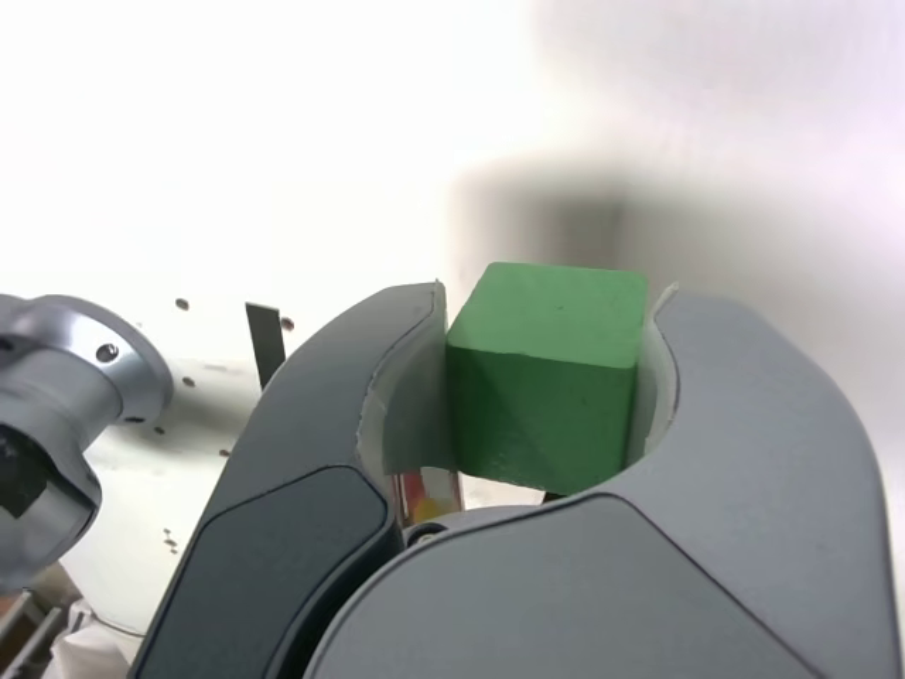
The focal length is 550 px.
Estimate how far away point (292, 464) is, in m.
0.076
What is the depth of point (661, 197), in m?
0.225
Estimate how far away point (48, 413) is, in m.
0.302
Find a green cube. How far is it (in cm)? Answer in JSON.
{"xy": [545, 338], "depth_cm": 11.2}
